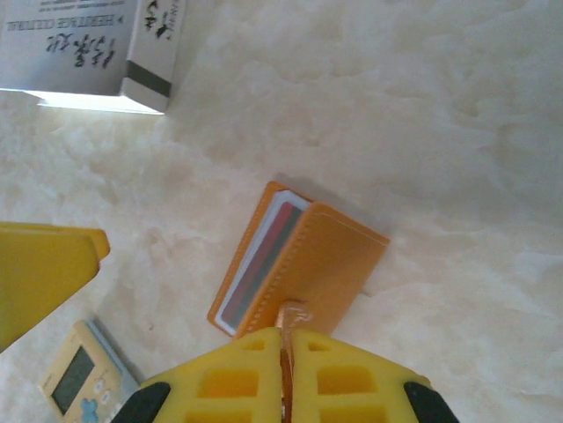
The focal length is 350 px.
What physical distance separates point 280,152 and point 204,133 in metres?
0.065

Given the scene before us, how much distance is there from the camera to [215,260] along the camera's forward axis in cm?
24.2

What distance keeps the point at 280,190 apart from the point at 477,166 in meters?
0.107

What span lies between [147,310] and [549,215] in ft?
0.865

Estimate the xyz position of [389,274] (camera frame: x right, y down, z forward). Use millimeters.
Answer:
(60, 33, 191)

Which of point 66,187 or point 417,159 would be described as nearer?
point 417,159

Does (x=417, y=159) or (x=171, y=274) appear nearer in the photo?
(x=417, y=159)

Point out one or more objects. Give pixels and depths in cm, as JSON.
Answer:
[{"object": "cover", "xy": [330, 264], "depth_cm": 16.4}]

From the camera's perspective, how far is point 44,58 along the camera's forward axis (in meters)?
0.275

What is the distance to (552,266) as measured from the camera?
16.0 centimetres

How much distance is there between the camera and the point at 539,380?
160 mm

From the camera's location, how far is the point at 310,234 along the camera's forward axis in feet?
0.502

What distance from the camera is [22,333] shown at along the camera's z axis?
99 mm

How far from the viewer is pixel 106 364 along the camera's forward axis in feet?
0.868

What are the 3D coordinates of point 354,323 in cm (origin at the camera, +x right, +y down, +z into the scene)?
(4.2, 6.2, 19.8)

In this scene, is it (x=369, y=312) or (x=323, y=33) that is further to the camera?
(x=323, y=33)

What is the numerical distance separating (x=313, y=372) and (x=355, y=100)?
17.3cm

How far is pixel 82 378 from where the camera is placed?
0.893ft
